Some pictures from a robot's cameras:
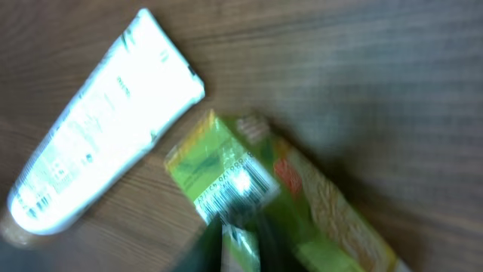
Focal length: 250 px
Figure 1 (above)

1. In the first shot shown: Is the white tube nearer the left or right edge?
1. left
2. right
1
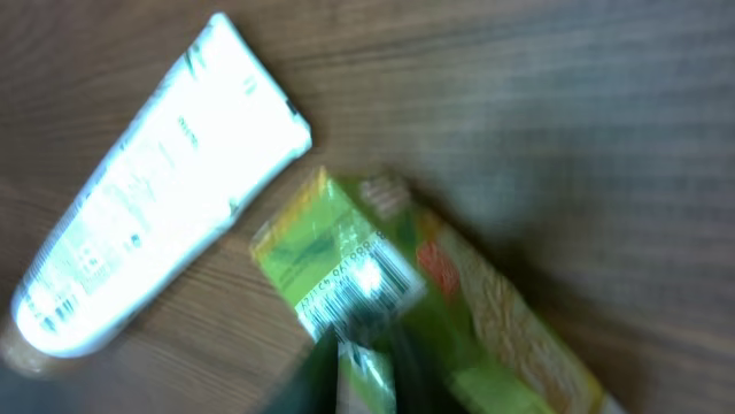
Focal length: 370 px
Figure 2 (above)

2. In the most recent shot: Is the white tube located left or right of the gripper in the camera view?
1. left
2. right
1
